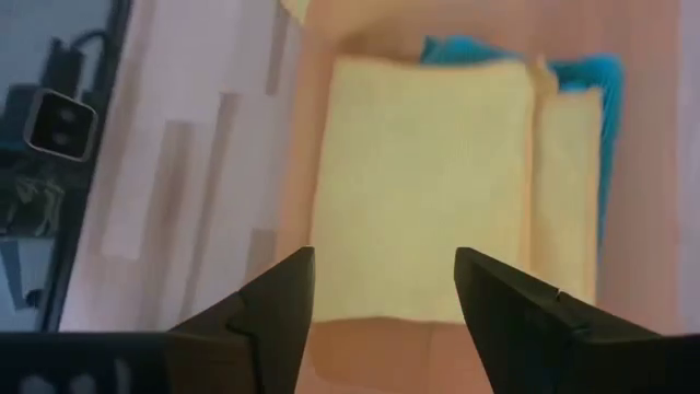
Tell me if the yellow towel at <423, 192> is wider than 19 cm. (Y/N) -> N
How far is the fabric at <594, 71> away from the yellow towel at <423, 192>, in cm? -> Close to 11 cm.
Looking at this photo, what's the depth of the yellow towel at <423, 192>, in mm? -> I'd say 206 mm.
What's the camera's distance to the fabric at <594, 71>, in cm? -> The depth is 19 cm.
